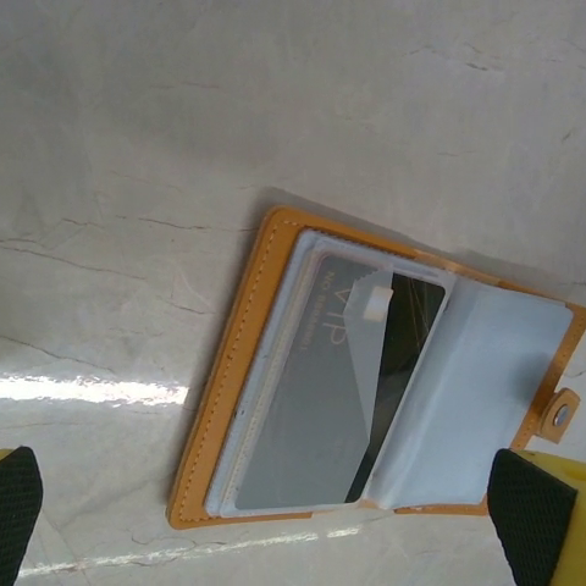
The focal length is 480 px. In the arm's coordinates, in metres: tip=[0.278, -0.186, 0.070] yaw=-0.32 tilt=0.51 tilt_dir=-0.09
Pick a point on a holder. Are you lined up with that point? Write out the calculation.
Holder: pixel (243, 366)
Spot straight below the gripper: (174, 364)
Error right in the picture ~ 0.019 m
Error up in the picture ~ -0.002 m
Picture right, in the arm's axes = (cos(yaw), sin(yaw)) = (cos(-0.32), sin(-0.32)) = (0.949, -0.315)
Picture up, in the arm's axes = (-sin(yaw), cos(yaw)) = (0.315, 0.949)
Move = error right * picture right + error up * picture up = 0.019 * (0.949, -0.315) + (-0.002) * (0.315, 0.949) = (0.017, -0.008) m
Goal = tip + move = (0.278, -0.186) + (0.017, -0.008) = (0.295, -0.194) m
Length of the move = sqrt(0.017**2 + (-0.008)**2) = 0.019 m
Lined up (within 0.02 m)? 0.019 < 0.02, so yes
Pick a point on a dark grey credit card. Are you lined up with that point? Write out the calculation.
Dark grey credit card: pixel (305, 415)
Spot straight below the gripper: (174, 364)
Error right in the picture ~ 0.038 m
Error up in the picture ~ -0.022 m
Picture right, in the arm's axes = (cos(yaw), sin(yaw)) = (cos(-0.32), sin(-0.32)) = (0.949, -0.315)
Picture up, in the arm's axes = (-sin(yaw), cos(yaw)) = (0.315, 0.949)
Move = error right * picture right + error up * picture up = 0.038 * (0.949, -0.315) + (-0.022) * (0.315, 0.949) = (0.029, -0.033) m
Goal = tip + move = (0.278, -0.186) + (0.029, -0.033) = (0.307, -0.219) m
Length of the move = sqrt(0.029**2 + (-0.033)**2) = 0.044 m
Lined up (within 0.02 m)? 0.044 >= 0.02, so no
